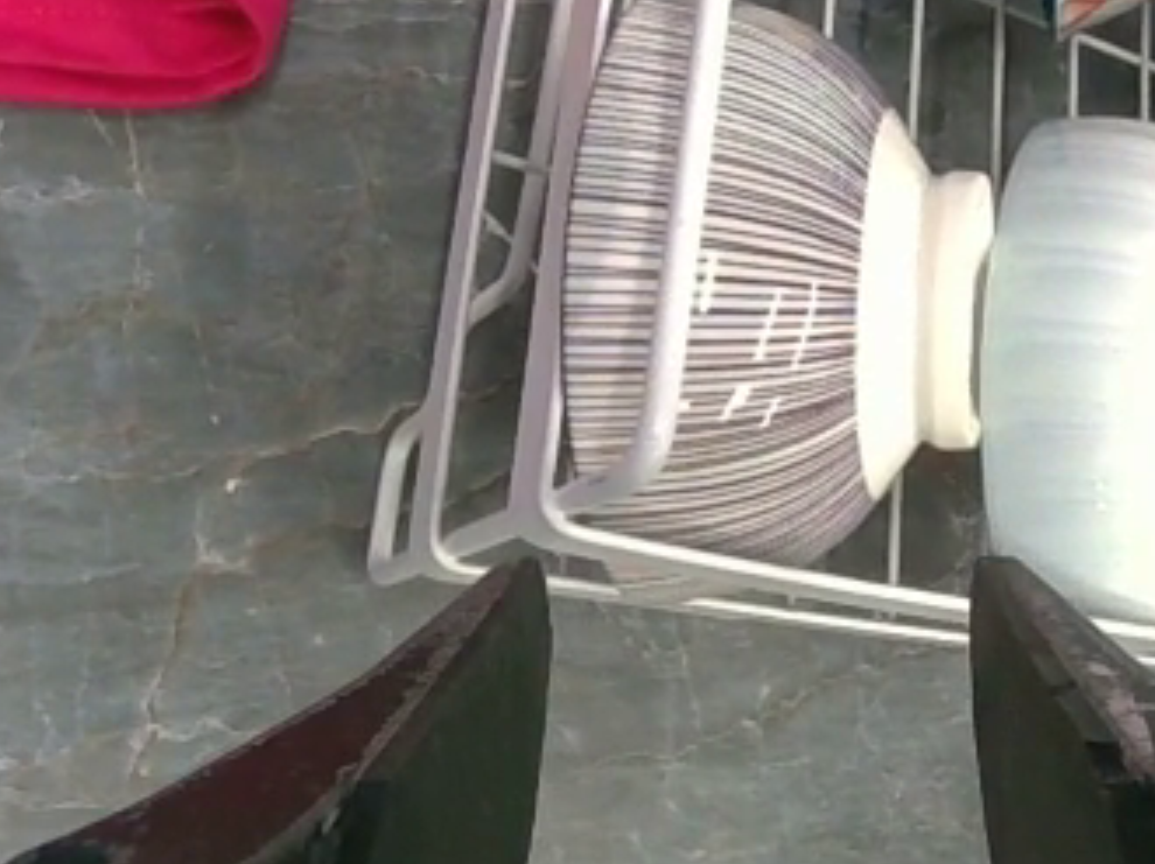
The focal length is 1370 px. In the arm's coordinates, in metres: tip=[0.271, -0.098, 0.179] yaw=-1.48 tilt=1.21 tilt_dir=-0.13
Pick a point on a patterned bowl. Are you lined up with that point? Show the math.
Patterned bowl: pixel (831, 344)
Where the gripper would land, going straight down: (368, 691)
Offset right in the picture ≈ 0.036 m
Offset up in the picture ≈ 0.046 m
Picture right, in the arm's axes = (cos(yaw), sin(yaw)) = (cos(-1.48), sin(-1.48)) = (0.091, -0.996)
Picture up, in the arm's axes = (-sin(yaw), cos(yaw)) = (0.996, 0.091)
Move = offset right × picture right + offset up × picture up = 0.036 × (0.091, -0.996) + 0.046 × (0.996, 0.091) = (0.049, -0.032) m
New position = tip + move = (0.271, -0.098) + (0.049, -0.032) = (0.320, -0.130) m
Distance to move = √(0.049² + (-0.032)²) = 0.059 m
Lined up (within 0.02 m)? 0.059 ≥ 0.02, so no
